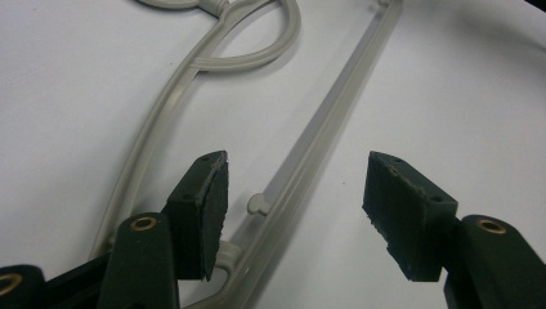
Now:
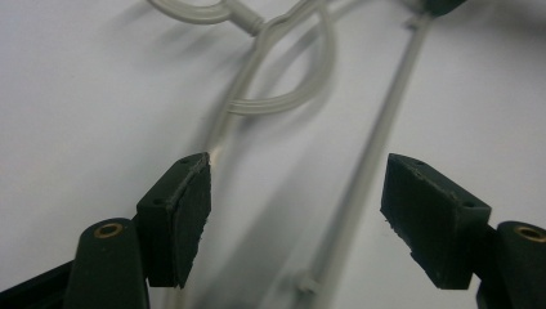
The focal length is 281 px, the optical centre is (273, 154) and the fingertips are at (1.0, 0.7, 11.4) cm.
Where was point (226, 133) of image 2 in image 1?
[189, 83]
